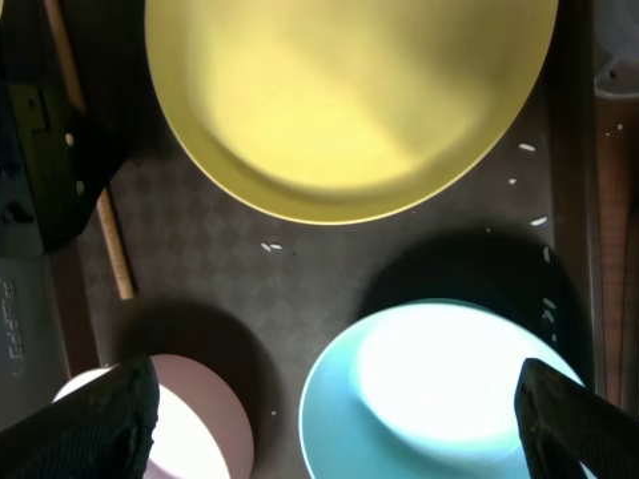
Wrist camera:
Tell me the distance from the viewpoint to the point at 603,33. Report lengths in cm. 16.7
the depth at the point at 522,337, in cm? 16.0
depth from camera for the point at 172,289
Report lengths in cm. 25.6
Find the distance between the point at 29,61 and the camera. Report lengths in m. 0.261
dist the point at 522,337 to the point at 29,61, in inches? 12.0
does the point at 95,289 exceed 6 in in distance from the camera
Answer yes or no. yes
